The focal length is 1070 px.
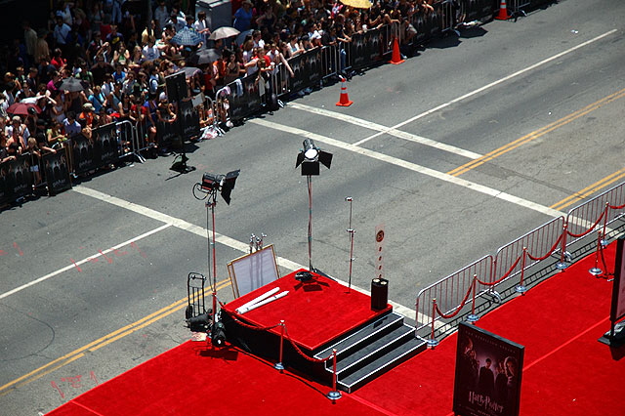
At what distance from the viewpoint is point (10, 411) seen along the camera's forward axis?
60.6 feet

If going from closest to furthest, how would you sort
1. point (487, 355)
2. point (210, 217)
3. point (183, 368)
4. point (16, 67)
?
point (487, 355) < point (183, 368) < point (210, 217) < point (16, 67)

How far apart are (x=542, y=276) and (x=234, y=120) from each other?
11.0m

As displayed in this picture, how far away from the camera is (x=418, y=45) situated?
34.9m

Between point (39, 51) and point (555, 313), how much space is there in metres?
16.9

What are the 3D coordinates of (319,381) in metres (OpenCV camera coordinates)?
(0.13, 3.05, 18.78)

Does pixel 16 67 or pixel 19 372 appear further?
pixel 16 67

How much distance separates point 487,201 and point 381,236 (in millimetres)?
6316

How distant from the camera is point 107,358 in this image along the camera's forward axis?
19.8 meters

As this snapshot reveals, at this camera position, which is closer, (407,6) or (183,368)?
(183,368)

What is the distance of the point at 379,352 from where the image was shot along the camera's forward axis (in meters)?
19.3

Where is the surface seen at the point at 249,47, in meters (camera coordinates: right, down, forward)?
(-1.80, -4.59, 30.56)

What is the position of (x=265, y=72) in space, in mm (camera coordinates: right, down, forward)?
(-1344, -3839, 30328)

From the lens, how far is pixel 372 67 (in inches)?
1324

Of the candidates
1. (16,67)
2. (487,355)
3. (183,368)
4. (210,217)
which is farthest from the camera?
(16,67)

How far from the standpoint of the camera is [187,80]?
28859 mm

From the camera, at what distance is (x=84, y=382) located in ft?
63.0

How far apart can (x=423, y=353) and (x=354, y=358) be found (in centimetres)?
157

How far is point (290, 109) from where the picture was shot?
1211 inches

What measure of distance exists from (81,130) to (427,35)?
13.0m

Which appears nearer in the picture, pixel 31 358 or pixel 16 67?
pixel 31 358

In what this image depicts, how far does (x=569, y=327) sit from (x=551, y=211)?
4.86 meters

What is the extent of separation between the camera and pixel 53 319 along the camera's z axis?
2103cm
